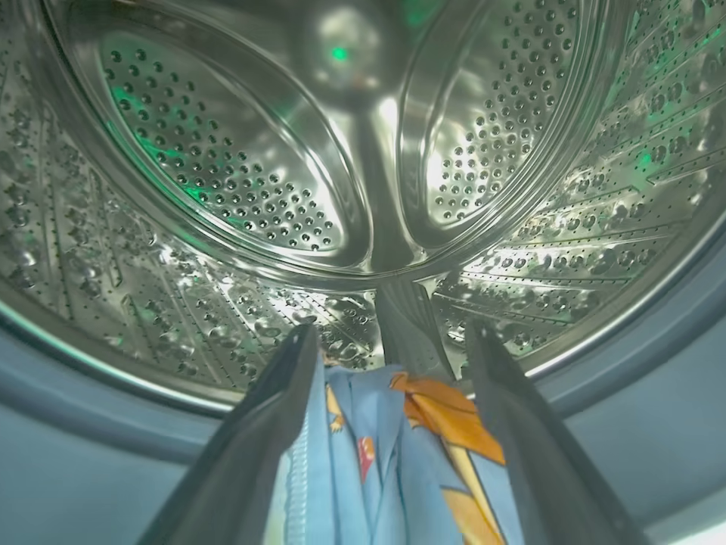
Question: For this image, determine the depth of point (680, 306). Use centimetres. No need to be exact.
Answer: 15 cm

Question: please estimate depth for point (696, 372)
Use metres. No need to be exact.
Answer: 0.13 m

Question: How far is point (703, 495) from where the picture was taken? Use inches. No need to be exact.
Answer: 5 in

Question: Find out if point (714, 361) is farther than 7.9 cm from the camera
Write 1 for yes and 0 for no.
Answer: 1

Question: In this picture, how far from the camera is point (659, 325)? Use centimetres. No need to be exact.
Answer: 15 cm

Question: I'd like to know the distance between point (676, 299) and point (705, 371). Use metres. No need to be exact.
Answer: 0.03 m

